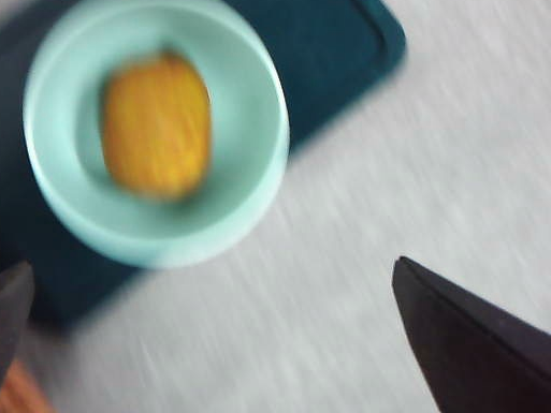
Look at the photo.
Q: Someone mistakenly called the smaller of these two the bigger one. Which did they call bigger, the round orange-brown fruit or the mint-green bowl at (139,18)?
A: The round orange-brown fruit.
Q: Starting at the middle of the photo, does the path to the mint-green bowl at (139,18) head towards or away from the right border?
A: Away from.
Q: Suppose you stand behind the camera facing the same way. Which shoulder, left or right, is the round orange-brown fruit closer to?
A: Left.
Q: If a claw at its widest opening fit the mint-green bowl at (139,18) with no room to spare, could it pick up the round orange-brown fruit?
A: Yes.
